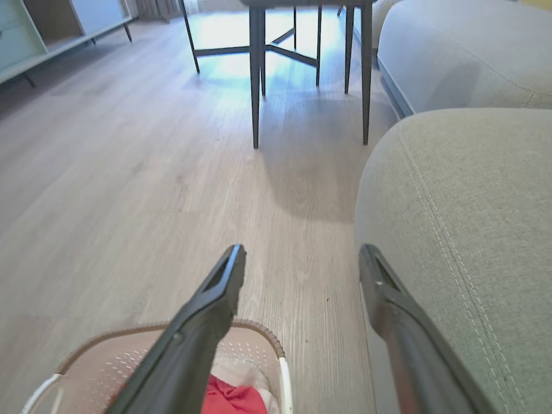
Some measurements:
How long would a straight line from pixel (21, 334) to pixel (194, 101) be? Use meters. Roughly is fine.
The estimated distance from pixel (194, 101) to pixel (21, 334) is 1.08 m.

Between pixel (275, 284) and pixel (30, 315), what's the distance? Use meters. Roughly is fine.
In the real scene, pixel (275, 284) and pixel (30, 315) are separated by 0.51 m, point to point.

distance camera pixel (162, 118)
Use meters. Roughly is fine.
The camera is separated from pixel (162, 118) by 1.24 m.

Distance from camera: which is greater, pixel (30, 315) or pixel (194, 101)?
As for pixel (30, 315) and pixel (194, 101), the farther away is pixel (194, 101).

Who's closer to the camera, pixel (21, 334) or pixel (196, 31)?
The nearer to the camera, of pixel (21, 334) and pixel (196, 31), is pixel (21, 334).

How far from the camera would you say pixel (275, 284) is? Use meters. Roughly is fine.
The camera is separated from pixel (275, 284) by 0.59 m.

